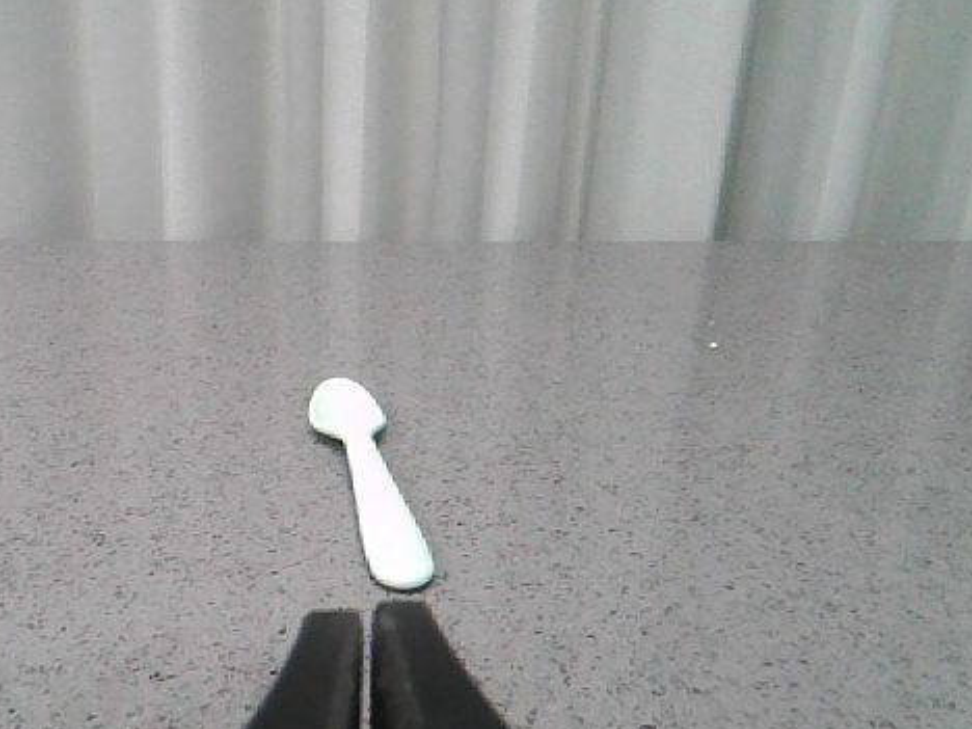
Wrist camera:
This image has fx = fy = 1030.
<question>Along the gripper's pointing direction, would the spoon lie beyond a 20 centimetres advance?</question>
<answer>yes</answer>
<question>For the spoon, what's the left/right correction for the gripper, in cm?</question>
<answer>left 0.2 centimetres</answer>
